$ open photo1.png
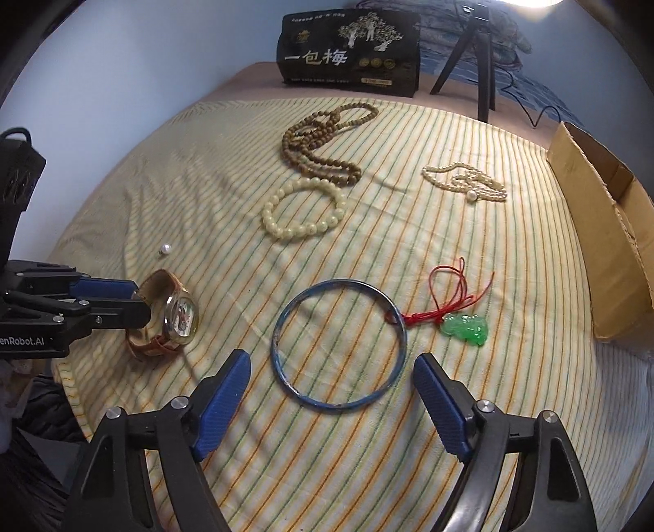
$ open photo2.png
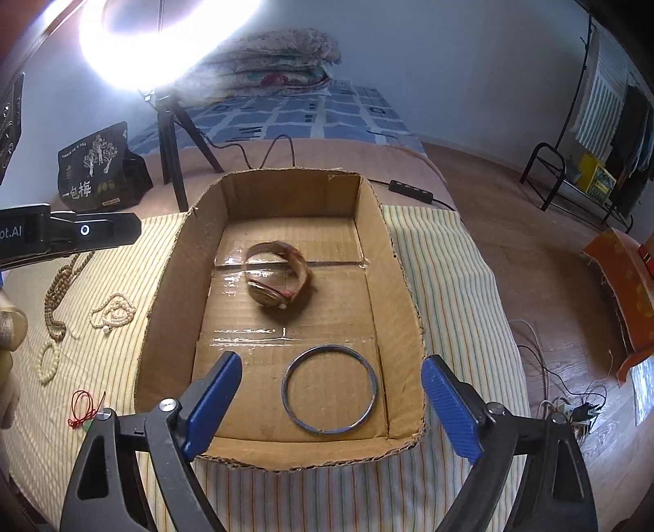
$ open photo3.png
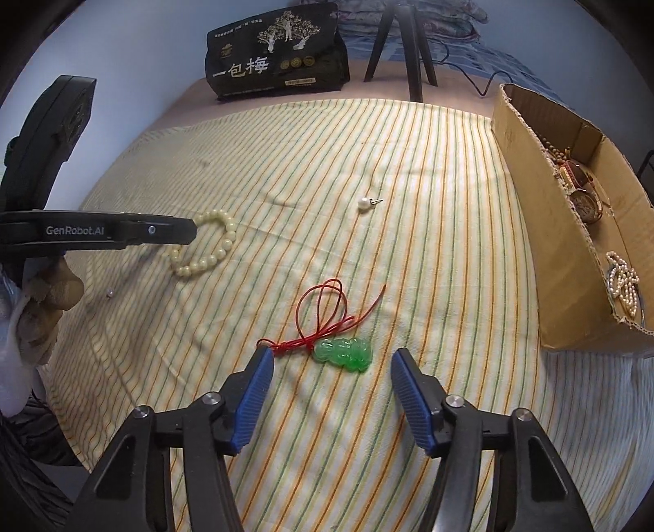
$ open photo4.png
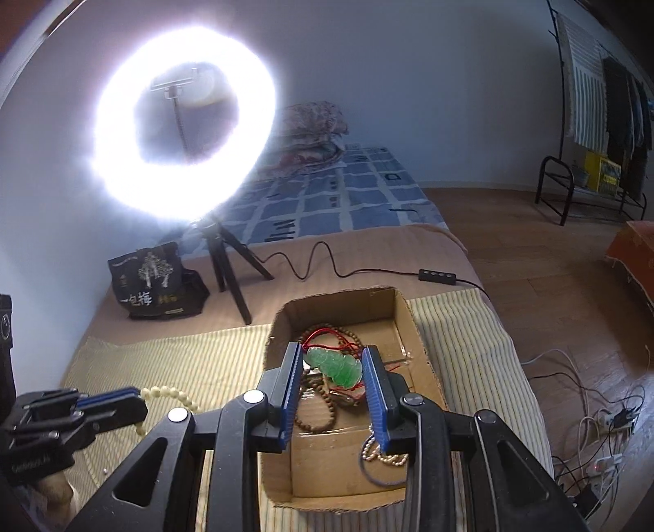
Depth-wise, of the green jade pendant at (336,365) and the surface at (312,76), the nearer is the green jade pendant at (336,365).
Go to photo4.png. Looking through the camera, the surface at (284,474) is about 21 centimeters away.
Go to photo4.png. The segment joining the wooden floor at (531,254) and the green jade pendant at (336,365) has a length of 125 centimeters.
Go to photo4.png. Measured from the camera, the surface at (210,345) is 38 centimeters away.
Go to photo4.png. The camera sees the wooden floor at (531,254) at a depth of 90 centimeters.
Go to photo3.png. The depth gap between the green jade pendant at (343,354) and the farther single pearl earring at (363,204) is 4 centimeters.
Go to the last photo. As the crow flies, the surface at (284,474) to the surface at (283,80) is 167 centimeters.
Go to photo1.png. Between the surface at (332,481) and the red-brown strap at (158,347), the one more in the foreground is the surface at (332,481).
